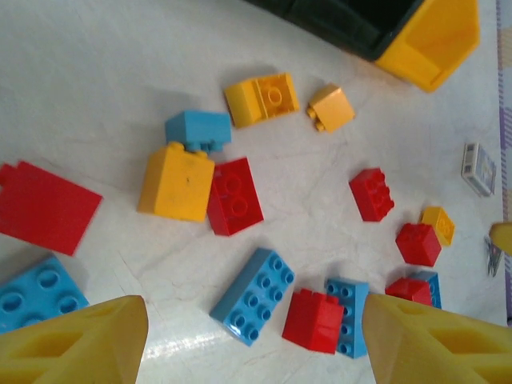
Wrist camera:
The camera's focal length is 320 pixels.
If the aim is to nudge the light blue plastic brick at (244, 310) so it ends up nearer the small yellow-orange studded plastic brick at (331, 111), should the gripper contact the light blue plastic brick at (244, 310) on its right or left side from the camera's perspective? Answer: Left.
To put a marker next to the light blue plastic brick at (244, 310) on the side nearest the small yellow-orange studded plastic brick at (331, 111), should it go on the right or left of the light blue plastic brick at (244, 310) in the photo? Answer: Right.
